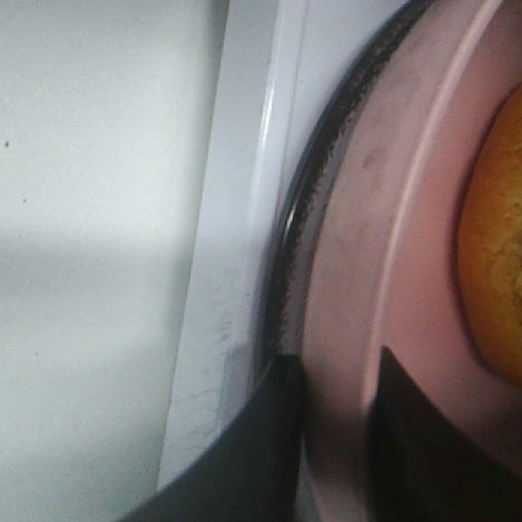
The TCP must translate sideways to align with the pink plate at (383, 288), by 0.01 m right.
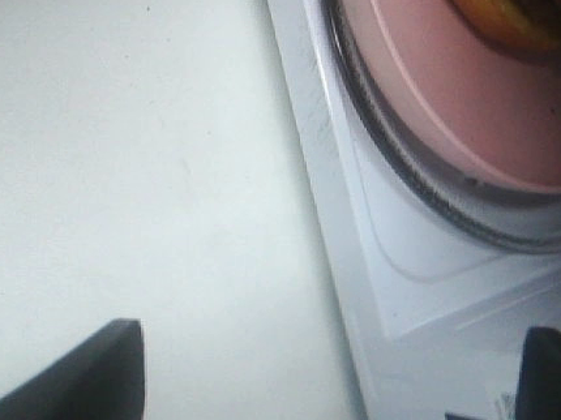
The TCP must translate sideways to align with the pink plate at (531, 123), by 0.09 m right.
